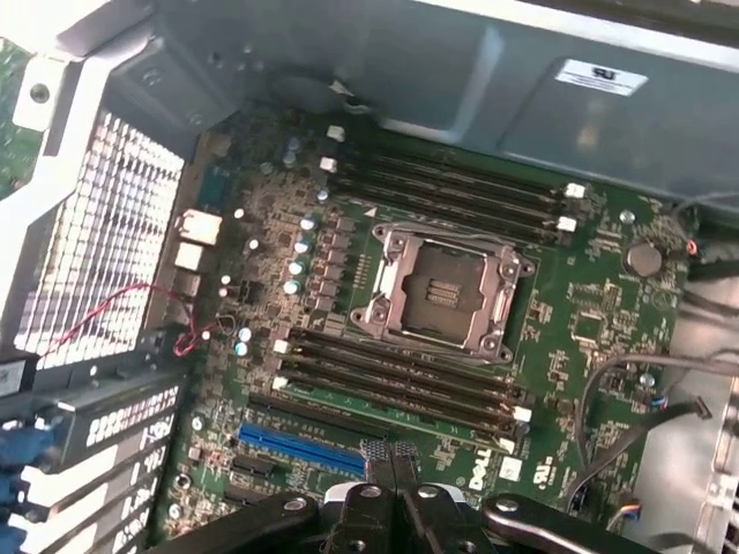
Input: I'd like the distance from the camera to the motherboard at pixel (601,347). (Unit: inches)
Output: 11.0 inches.
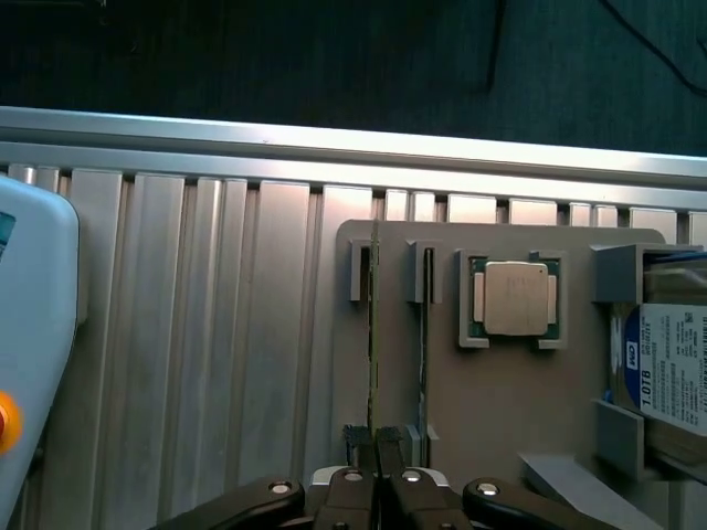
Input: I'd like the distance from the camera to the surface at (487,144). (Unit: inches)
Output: 11.1 inches.
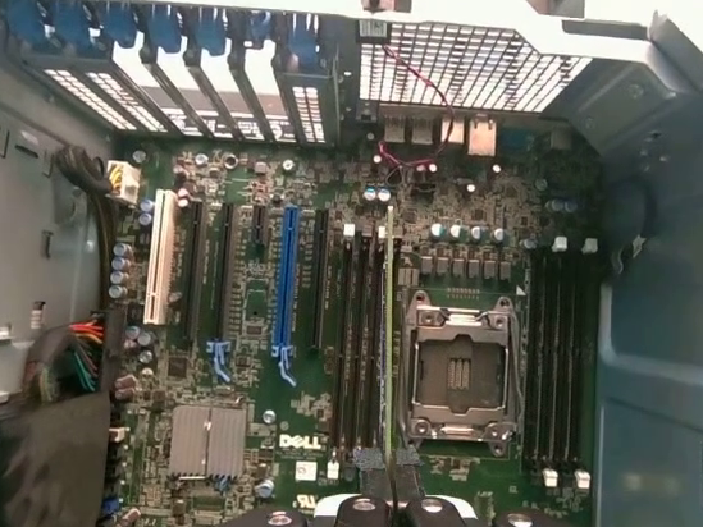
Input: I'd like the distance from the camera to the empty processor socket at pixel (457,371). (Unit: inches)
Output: 12.8 inches.
